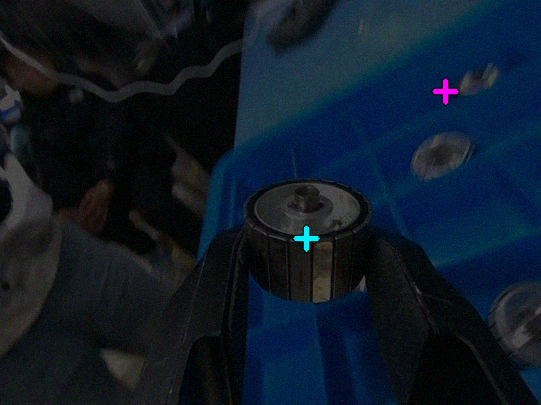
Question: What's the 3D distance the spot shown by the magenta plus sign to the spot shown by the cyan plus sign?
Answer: approx. 0.191 m

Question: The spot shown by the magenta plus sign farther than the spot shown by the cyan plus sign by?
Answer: approx. 0.135 m

